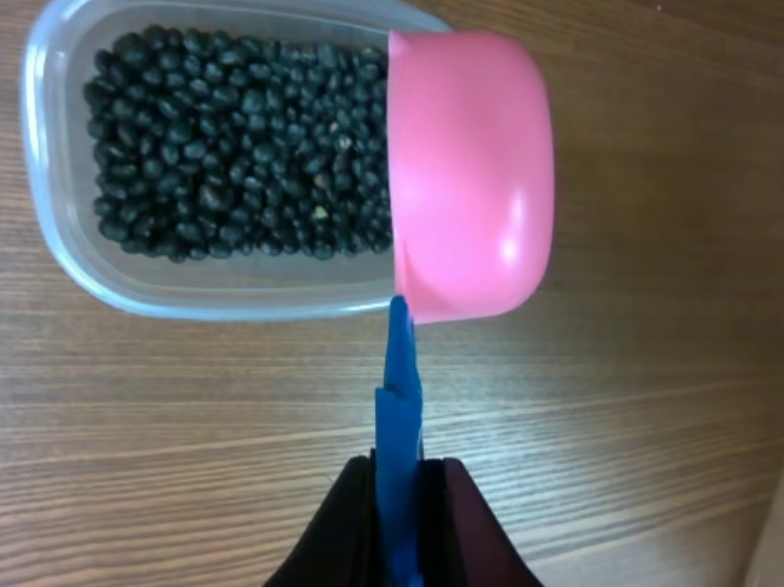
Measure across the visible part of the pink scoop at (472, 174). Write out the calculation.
Real span ~ 3.8 cm
Edges: (389, 178), (552, 172)
Span in pixels = sqrt((552 - 389)**2 + (178 - 172)**2) = 163 px
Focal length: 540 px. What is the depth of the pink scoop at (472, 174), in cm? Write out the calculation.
Distance = focal length * real span / span in pixels = 540 * 3.8 / 163 = 12.6 cm
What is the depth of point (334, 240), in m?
0.239
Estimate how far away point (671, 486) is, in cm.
45.3
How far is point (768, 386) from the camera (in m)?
0.459
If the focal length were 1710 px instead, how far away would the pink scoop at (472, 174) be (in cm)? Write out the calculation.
Distance = focal length * real span / span in pixels = 1710 * 3.8 / 163 = 39.9 cm
